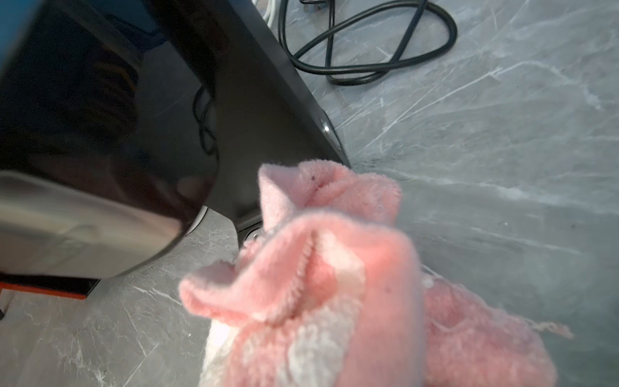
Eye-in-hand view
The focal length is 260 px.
Not the pixel distance, the real one: how far is the point at x=146, y=386 from the point at x=598, y=215 (centimeters)?
The segment joining the point at x=146, y=386 and the point at x=598, y=215 has a length of 40.2 centimeters.
Given the point at x=598, y=215 and the point at x=146, y=386, return the one closer to the camera.
Between the point at x=598, y=215 and the point at x=146, y=386, the one closer to the camera is the point at x=598, y=215.
Please estimate how far the point at x=530, y=287 lies from the point at x=389, y=85. In centimeters, please.
The distance separating the point at x=530, y=287 and the point at x=389, y=85 is roughly 19.1 centimeters.
Estimate the camera's range to the point at x=483, y=272. In centimeters, please.
The distance between the lens and the point at x=483, y=272 is 18.0 centimeters.
